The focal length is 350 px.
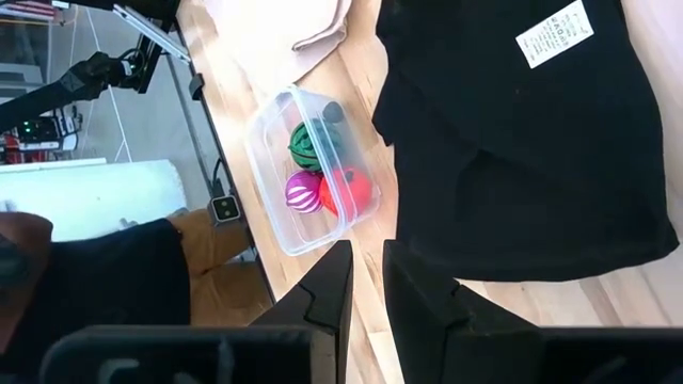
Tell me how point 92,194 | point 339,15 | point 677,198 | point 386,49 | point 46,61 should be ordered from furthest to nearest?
point 46,61
point 92,194
point 339,15
point 386,49
point 677,198

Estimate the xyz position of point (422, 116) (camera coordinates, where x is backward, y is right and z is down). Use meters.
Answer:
(-0.335, 0.079, -0.076)

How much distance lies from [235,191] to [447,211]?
0.416 metres

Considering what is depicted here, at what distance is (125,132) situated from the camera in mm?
3601

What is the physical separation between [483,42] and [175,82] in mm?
2811

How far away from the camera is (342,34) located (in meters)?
0.395

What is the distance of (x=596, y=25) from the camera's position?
230 mm

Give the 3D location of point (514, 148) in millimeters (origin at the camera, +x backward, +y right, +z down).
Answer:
(-278, 141, -37)

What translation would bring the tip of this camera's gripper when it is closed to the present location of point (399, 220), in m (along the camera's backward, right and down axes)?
(-0.272, 0.054, 0.009)

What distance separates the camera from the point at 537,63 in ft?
0.828

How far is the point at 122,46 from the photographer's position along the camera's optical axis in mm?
2744

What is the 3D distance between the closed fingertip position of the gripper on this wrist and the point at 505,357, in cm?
6.5

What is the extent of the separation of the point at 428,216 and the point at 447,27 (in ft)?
0.581

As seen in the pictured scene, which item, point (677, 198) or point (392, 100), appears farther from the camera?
point (392, 100)

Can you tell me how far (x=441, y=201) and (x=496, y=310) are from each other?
29.1cm

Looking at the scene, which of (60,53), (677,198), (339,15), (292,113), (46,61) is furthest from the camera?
(46,61)

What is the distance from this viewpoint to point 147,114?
3.108 m

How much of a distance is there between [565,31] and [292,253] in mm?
319

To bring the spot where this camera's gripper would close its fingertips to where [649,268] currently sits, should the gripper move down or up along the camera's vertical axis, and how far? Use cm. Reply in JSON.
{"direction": "down", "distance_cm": 3.3}

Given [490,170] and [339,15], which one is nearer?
[490,170]

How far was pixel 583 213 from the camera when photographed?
10.37 inches

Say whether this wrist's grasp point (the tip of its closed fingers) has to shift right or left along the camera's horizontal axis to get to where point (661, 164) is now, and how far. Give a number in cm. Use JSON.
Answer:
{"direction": "right", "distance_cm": 19.4}

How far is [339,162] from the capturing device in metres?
0.356

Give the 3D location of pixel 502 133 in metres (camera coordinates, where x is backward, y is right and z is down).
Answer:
(-0.280, 0.131, -0.050)

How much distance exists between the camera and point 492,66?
26.8 cm

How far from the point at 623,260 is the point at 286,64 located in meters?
0.419

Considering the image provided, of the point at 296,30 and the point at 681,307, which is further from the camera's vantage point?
the point at 296,30
